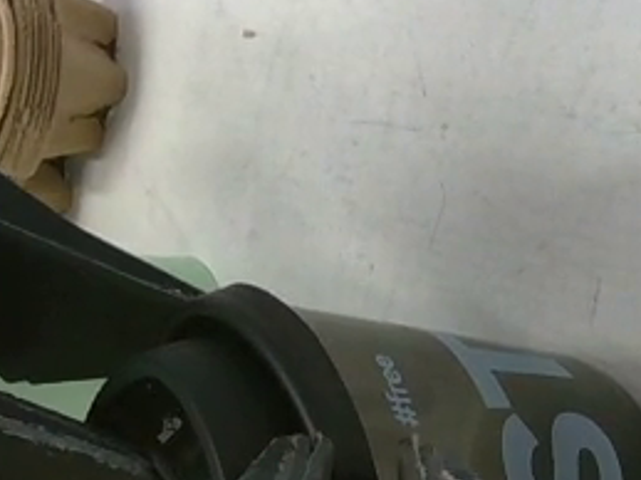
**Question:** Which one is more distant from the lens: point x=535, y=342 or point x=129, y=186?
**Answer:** Point x=129, y=186.

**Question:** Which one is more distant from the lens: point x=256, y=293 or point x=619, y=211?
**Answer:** Point x=619, y=211.

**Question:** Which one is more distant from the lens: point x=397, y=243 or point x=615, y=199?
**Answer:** Point x=397, y=243.

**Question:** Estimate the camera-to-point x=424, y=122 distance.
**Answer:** 29.7 centimeters.

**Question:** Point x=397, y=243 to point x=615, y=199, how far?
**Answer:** 8.9 centimeters.

